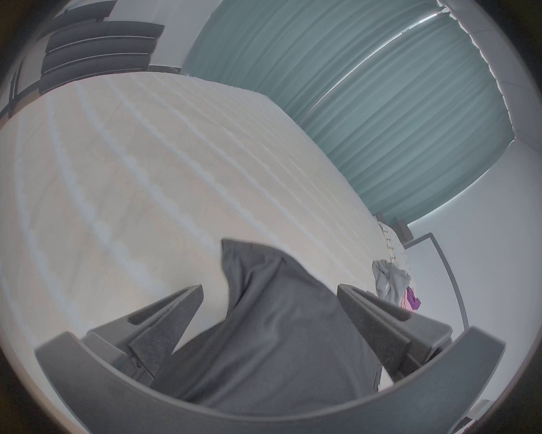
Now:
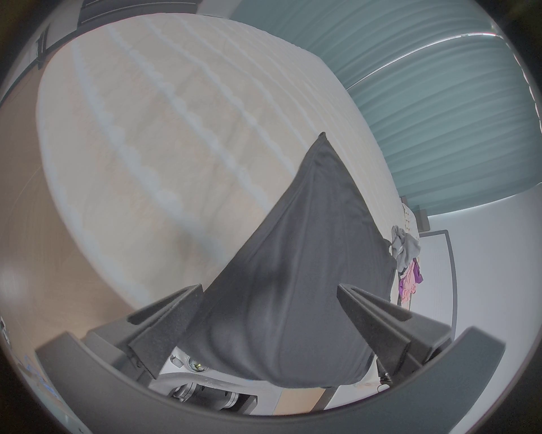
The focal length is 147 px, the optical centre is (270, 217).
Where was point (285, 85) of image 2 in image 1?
[185, 143]
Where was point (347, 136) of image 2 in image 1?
[293, 181]
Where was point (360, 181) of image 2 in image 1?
[315, 238]
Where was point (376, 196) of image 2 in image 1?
[344, 241]
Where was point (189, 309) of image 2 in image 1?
on the gripper
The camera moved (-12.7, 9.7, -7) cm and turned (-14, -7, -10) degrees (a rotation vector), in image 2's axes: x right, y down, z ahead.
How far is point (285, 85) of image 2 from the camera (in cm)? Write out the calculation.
Same point in image 1: (185, 143)
Lens distortion: too large to triangulate
Estimated depth ≈ 26.1 cm
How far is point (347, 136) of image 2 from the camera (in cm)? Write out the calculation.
Same point in image 1: (293, 181)
Lens distortion: too large to triangulate
Estimated depth ≈ 42.0 cm
